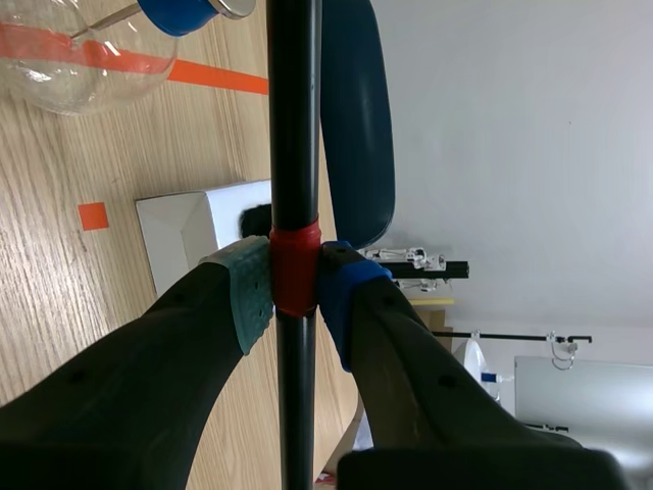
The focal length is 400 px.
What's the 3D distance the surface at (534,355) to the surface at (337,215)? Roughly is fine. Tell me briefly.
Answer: A string stretched from the surface at (534,355) to the surface at (337,215) would measure 214 centimetres.
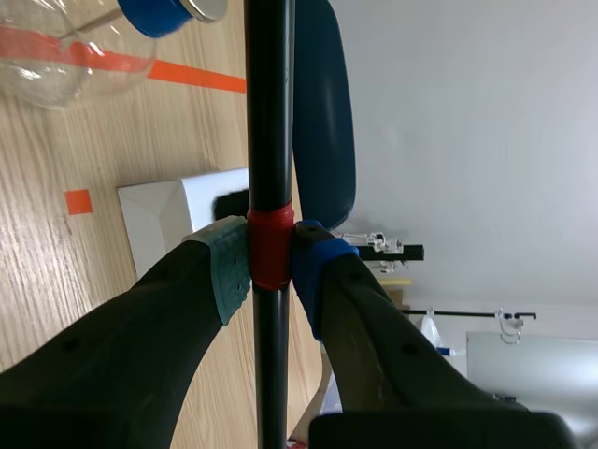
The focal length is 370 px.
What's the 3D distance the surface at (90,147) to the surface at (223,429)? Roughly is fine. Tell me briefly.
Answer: A string stretched from the surface at (90,147) to the surface at (223,429) would measure 36 centimetres.
